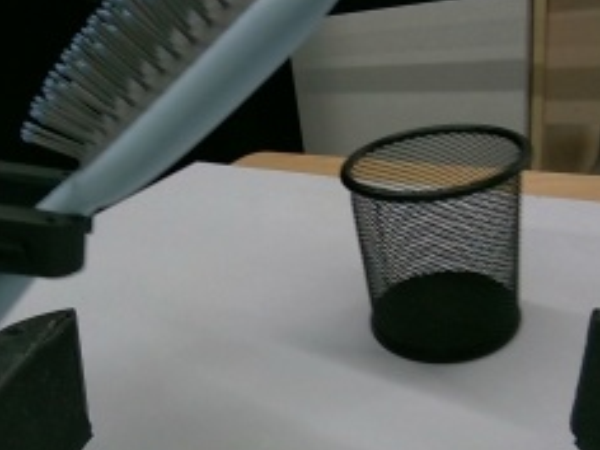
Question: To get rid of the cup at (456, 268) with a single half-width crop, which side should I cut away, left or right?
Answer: right

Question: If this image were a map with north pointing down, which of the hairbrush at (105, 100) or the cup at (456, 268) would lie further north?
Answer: the cup

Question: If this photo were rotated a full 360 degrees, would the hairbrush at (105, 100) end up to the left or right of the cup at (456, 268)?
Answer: left

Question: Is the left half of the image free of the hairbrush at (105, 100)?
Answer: no

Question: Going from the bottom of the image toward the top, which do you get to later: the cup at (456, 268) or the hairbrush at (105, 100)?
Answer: the hairbrush

